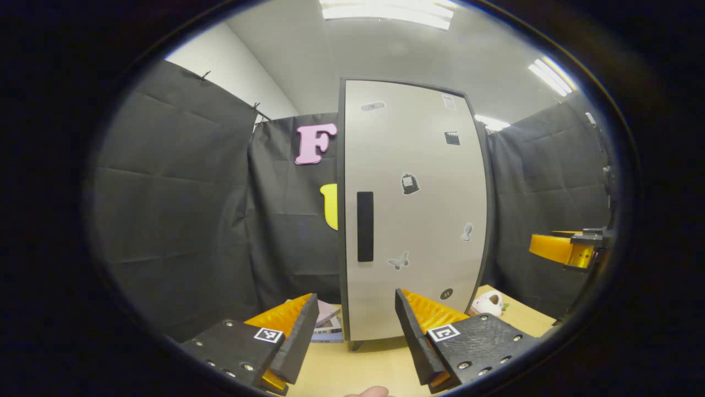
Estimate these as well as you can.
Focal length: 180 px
From this vantage point, how far off is the surface at <464, 284>? Answer in mm.
382 mm.
Work out how far the surface at <241, 282> is from the camera's viewpoint. Answer in mm.
806 mm.
Of the surface at <424, 173> and the surface at <307, 202>, which is a longer way from the camera?
The surface at <307, 202>.
What's the distance to the surface at <207, 231> from the camera position? Answer in mm.
686 mm.
Distance of the surface at <243, 254> from the lens? Answer in mm.
873 mm.
distance camera the surface at <280, 272>
Answer in mm.
948 mm.
What distance separates the surface at <243, 254> from the surface at <424, 173>? Answer in mm.
1052 mm.
